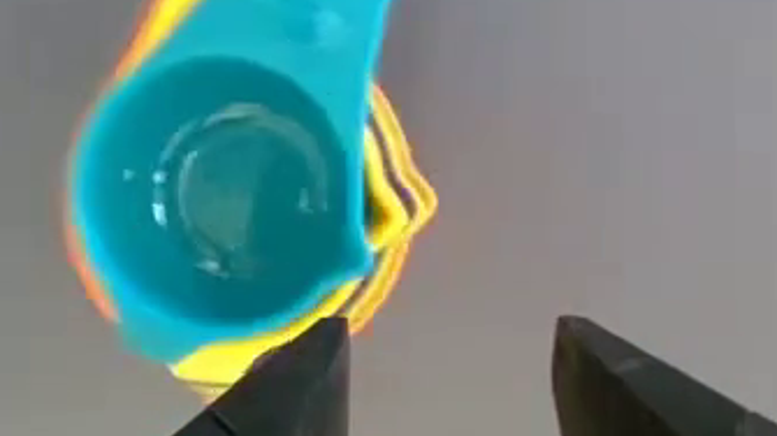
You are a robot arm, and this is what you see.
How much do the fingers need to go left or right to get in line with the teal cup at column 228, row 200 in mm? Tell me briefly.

52 mm to the left, roughly.

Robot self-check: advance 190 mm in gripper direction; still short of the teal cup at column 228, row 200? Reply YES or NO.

NO

